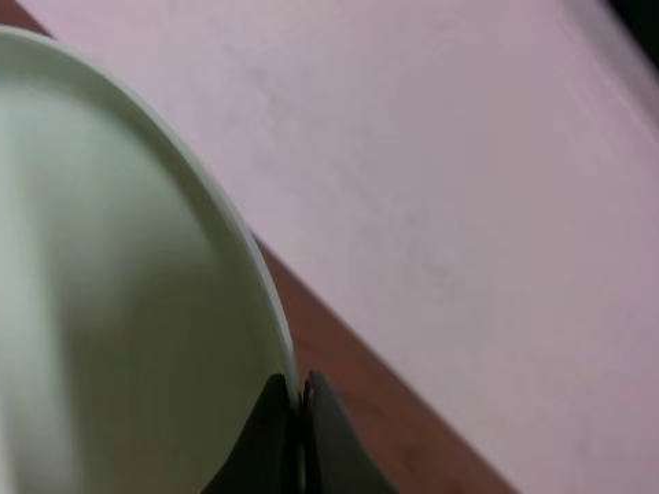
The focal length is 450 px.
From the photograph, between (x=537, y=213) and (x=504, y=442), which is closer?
(x=537, y=213)

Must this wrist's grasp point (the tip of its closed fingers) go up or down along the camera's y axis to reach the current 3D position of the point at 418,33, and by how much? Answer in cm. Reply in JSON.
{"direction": "up", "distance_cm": 20.1}

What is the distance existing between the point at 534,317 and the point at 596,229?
11.0 cm

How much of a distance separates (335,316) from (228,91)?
11.21 inches

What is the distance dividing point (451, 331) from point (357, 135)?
246 millimetres

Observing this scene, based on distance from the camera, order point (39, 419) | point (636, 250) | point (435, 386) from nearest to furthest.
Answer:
point (39, 419) → point (636, 250) → point (435, 386)

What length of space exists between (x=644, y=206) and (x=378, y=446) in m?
0.351

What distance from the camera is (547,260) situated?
43.4cm

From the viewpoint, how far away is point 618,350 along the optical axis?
1.544ft

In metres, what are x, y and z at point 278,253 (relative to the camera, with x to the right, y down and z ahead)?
(-0.060, 0.007, 0.511)

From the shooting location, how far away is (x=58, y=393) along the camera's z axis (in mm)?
114

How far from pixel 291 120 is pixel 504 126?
184 mm

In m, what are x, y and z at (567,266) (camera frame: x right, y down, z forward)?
(0.218, 0.018, 0.433)

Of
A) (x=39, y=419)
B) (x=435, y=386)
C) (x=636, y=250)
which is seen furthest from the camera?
(x=435, y=386)

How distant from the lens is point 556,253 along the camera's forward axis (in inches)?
16.86

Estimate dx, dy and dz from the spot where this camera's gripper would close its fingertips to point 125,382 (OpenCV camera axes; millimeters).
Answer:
(-42, 0, 14)

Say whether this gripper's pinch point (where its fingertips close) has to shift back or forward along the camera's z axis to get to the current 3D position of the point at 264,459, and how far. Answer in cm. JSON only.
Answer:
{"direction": "back", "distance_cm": 3.4}

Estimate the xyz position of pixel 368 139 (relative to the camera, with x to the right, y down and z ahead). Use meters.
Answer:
(0.034, -0.098, 0.409)

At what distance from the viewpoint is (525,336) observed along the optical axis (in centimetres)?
48.8

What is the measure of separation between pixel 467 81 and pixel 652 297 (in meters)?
0.262

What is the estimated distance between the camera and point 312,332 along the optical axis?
0.520m

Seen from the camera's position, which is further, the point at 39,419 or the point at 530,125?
the point at 530,125

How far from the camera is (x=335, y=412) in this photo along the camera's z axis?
0.242ft

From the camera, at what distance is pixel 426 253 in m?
0.461

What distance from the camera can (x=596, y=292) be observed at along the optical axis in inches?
17.37

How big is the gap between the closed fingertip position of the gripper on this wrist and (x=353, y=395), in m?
0.450
